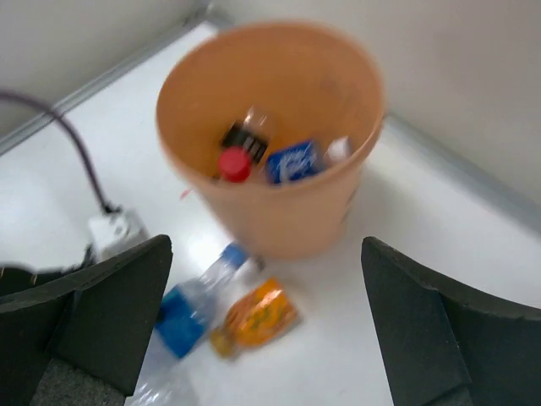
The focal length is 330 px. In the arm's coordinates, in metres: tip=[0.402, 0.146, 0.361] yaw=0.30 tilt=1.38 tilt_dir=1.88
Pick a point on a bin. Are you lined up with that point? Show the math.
Bin: at (270, 194)
Where the gripper would land, going straight down: (298, 339)
Error right in the image ~ -0.011 m
Error up in the image ~ 0.088 m
Image right, in the arm's axes = (cos(yaw), sin(yaw)) = (cos(0.30), sin(0.30)) = (0.955, 0.296)
Image up, in the arm's axes = (-sin(yaw), cos(yaw)) = (-0.296, 0.955)
Move = error right * image right + error up * image up = -0.011 * (0.955, 0.296) + 0.088 * (-0.296, 0.955) = (-0.037, 0.081) m
Target = tip + move = (0.402, 0.146) + (-0.037, 0.081) = (0.365, 0.227) m
Distance to move = sqrt((-0.037)**2 + 0.081**2) = 0.089 m
Lined up (within 0.02 m)? 0.089 >= 0.02, so no
